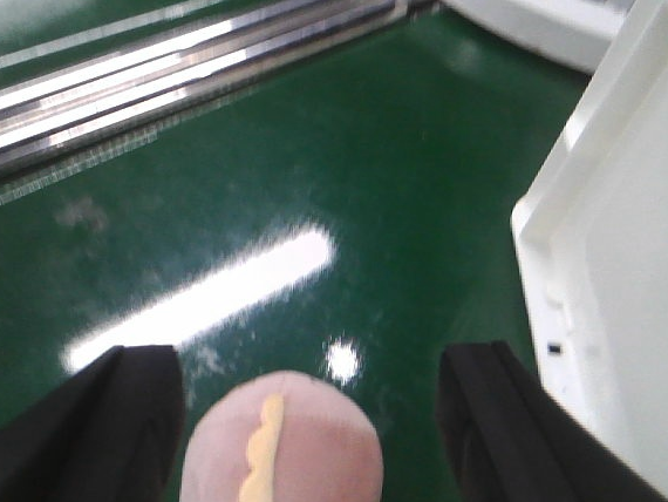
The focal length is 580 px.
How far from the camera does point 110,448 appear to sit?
8.1cm

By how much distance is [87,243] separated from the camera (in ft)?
1.131

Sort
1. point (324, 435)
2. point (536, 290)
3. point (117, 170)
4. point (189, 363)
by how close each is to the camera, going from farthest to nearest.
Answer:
point (117, 170), point (536, 290), point (189, 363), point (324, 435)

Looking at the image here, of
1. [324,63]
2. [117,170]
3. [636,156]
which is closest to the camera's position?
[636,156]

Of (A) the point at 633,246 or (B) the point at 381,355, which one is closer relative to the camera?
(A) the point at 633,246

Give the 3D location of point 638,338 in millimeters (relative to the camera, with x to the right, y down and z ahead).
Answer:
(132, 38, 261)

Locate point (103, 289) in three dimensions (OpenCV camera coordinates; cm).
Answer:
(-13.2, 2.2, 32.8)

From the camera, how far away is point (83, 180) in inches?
14.60

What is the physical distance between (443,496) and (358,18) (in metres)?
0.370

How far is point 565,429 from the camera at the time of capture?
8.5 centimetres

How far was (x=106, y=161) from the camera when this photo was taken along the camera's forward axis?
0.381 meters

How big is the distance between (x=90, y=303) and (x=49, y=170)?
108 mm

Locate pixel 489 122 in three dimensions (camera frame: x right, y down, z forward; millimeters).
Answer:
(111, -93, 422)

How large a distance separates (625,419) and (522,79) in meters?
0.274

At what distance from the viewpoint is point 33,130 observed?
39.1cm

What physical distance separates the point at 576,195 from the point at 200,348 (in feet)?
0.705

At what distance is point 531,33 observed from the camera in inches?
17.82

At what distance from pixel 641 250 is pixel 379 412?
14.4cm

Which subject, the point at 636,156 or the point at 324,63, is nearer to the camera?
the point at 636,156

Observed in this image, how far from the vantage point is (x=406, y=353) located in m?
0.320

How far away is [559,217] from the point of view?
329 millimetres

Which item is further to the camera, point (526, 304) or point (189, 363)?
point (526, 304)

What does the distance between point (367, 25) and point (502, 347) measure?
0.424 meters
